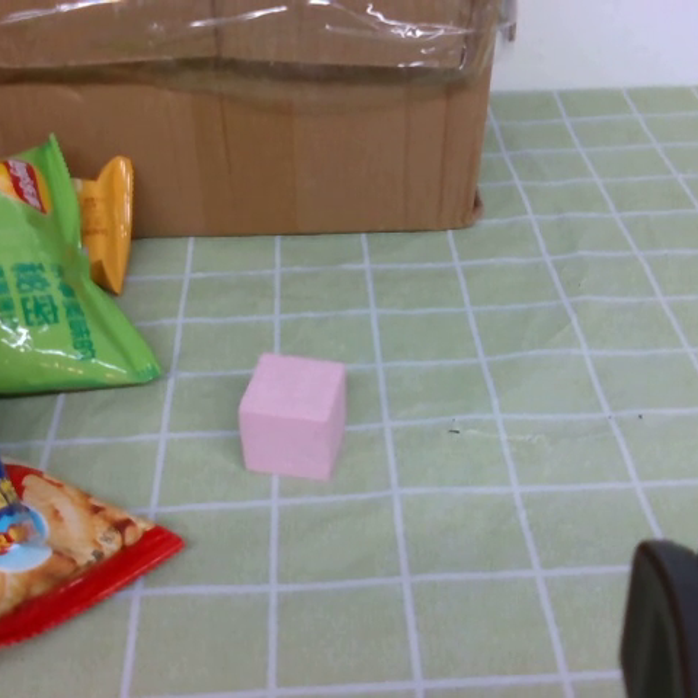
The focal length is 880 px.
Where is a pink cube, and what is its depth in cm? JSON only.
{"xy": [291, 413], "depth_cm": 34.8}
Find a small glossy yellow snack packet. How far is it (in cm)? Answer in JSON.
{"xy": [106, 197], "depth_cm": 45.8}
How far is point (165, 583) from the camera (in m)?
0.330
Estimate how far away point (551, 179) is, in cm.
56.6
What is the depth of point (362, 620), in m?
0.319
